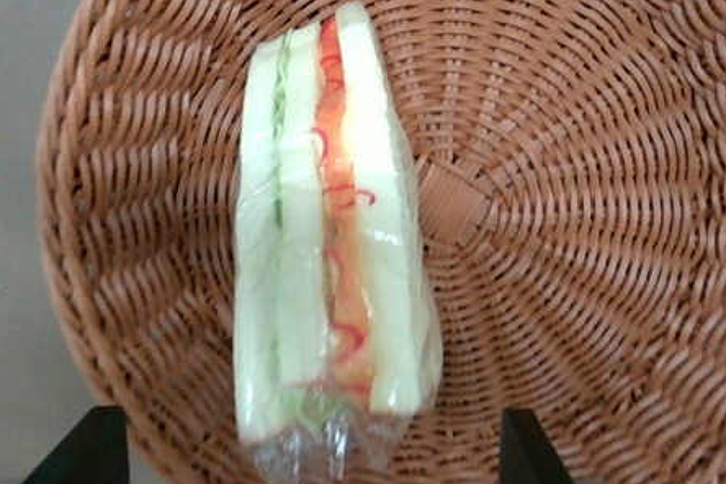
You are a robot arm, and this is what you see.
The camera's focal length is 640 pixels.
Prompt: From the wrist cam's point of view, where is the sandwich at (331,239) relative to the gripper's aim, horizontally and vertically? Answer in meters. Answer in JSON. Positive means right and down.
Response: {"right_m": 0.003, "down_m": -0.044}

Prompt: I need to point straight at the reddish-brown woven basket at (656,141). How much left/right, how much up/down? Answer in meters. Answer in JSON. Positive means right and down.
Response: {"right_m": 0.129, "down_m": -0.066}

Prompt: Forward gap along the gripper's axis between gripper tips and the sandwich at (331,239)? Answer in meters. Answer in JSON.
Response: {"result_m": 0.015}

